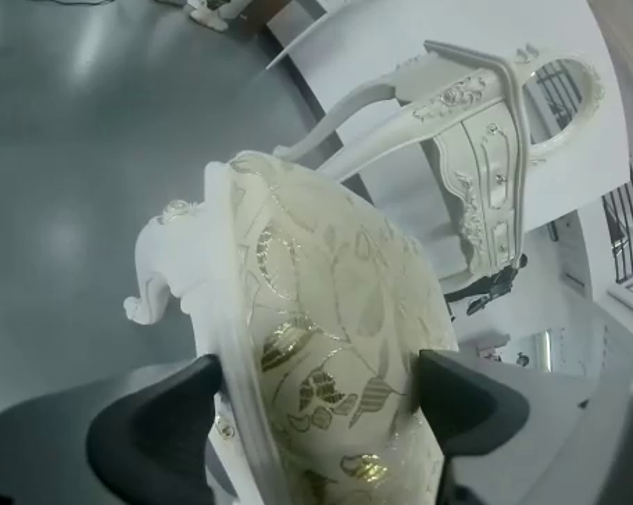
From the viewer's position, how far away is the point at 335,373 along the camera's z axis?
0.065m

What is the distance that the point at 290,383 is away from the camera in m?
0.059

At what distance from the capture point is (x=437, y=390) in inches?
2.50

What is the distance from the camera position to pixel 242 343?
0.191 ft

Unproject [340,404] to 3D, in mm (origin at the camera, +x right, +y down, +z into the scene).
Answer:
(8, 52, 62)

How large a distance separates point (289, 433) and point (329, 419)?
1.4cm

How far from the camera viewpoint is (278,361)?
0.195ft

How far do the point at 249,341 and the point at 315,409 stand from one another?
0.103ft

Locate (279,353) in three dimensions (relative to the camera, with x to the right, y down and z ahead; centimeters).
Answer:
(-1.1, 3.1, 6.0)

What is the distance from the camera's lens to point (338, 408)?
2.40 inches

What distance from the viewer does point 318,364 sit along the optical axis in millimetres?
64

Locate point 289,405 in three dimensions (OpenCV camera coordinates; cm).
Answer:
(-0.8, 4.8, 5.7)

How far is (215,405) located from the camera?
6.3cm

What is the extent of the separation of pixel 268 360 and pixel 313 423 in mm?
27

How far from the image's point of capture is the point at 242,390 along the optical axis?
0.179 ft
